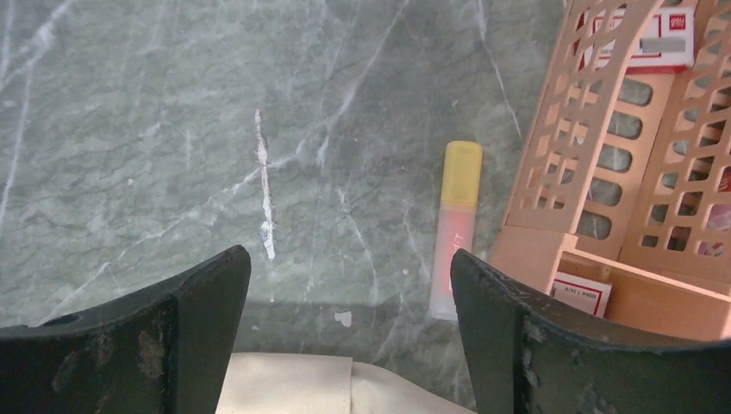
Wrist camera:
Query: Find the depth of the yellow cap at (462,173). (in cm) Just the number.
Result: 23.9
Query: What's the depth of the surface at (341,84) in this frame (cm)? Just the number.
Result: 25.9
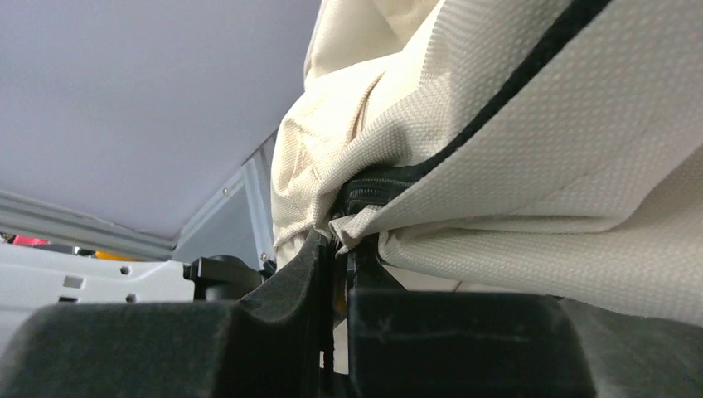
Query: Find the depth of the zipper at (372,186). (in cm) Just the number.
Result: 10.8
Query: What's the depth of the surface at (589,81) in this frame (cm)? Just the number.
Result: 6.4
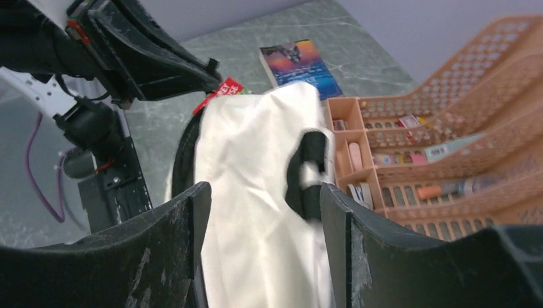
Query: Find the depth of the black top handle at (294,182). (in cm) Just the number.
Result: 20.8
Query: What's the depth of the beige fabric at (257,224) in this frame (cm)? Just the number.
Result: 21.8
